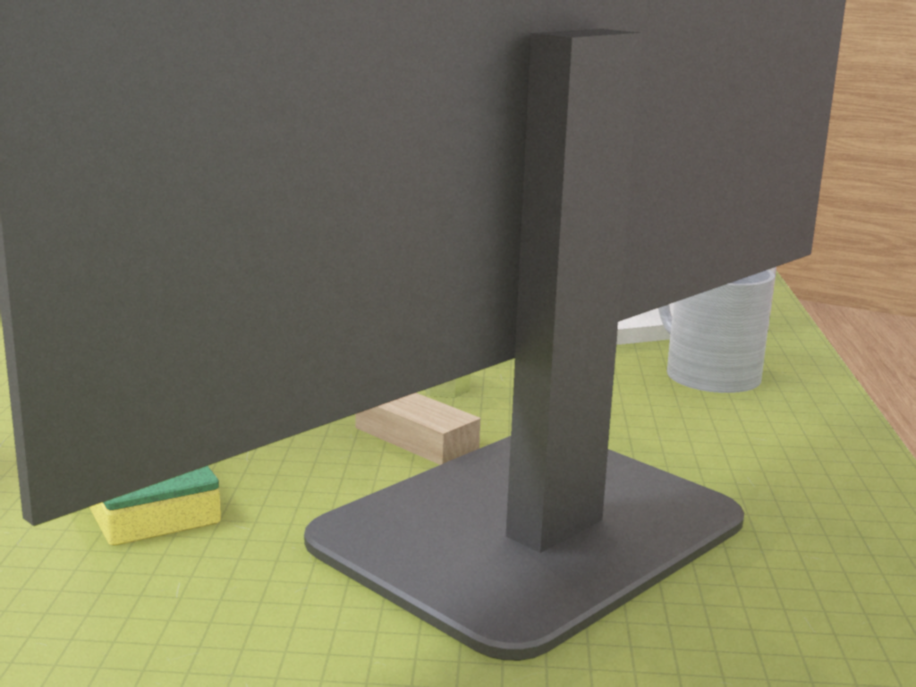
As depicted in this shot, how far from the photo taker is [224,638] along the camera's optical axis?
56.4 cm

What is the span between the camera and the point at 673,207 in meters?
0.686

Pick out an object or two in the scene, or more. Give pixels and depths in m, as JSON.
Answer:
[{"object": "block", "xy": [423, 428], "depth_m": 0.755}, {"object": "monitor", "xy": [395, 258], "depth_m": 0.531}]

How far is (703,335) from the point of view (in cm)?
87.5

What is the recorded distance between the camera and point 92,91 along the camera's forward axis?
0.403 m

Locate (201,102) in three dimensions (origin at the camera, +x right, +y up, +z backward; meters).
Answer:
(-0.095, 0.090, -0.436)

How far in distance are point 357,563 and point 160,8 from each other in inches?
12.32

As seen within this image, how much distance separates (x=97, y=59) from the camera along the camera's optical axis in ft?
1.316

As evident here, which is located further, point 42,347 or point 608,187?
point 608,187

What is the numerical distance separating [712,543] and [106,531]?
0.335 metres

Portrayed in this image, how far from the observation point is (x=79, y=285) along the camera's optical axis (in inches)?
16.47

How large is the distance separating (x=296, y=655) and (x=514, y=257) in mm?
222

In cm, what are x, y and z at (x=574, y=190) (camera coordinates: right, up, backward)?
(5.7, 7.4, -57.0)

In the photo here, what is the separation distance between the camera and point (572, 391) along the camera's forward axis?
613mm

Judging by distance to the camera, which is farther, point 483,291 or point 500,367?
point 500,367

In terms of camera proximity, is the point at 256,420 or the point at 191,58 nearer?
the point at 191,58

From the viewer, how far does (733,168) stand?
72.4 centimetres

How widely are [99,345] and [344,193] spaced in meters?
0.126
